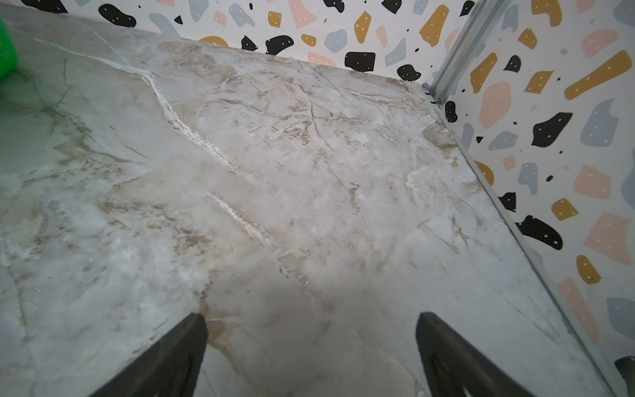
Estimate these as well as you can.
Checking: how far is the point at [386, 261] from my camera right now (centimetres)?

About 18.4 cm from the camera.

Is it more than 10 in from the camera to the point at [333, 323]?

no

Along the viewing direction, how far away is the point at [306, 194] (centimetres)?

It's roughly 20.9 cm from the lens.

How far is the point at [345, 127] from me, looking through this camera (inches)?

I'd estimate 11.2 in.

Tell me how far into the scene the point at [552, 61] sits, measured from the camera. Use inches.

Estimated at 11.0 in.

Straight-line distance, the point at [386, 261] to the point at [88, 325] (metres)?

Around 0.197 m, point to point.

